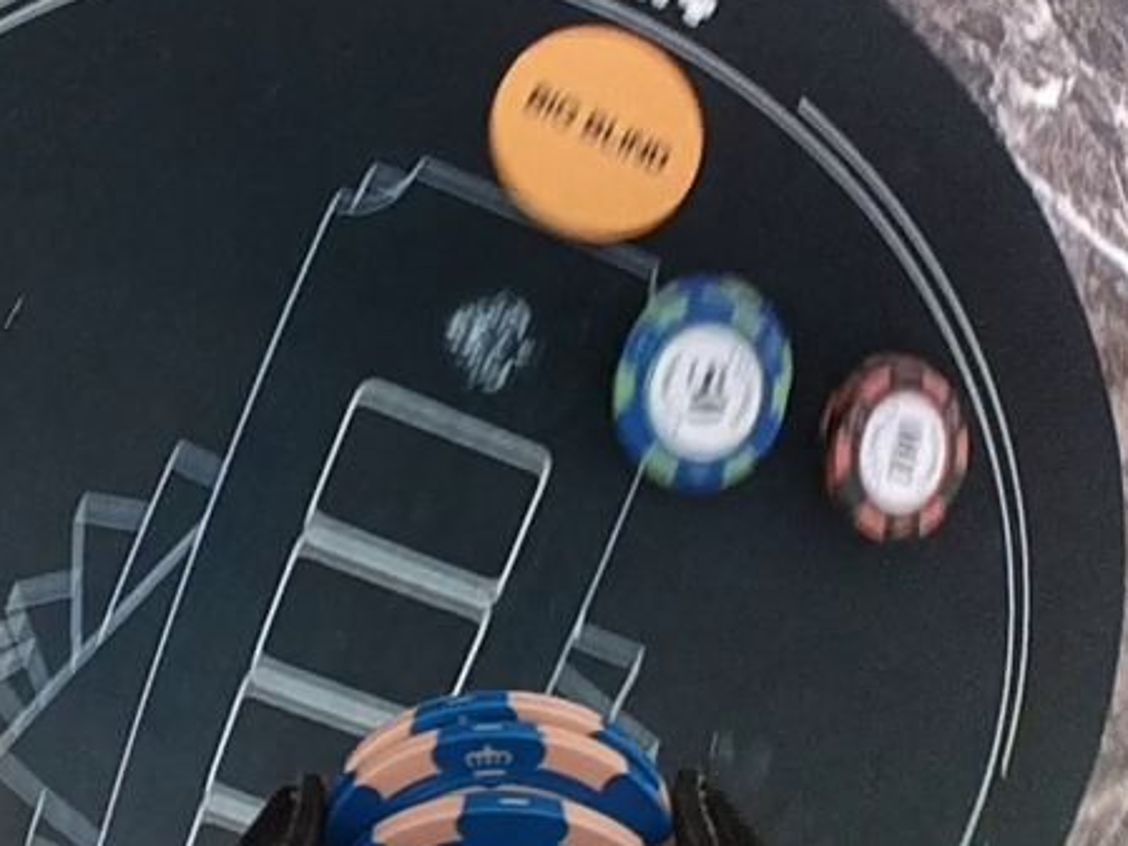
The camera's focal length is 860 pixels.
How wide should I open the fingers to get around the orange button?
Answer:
0.050 meters
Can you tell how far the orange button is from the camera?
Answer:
0.189 meters
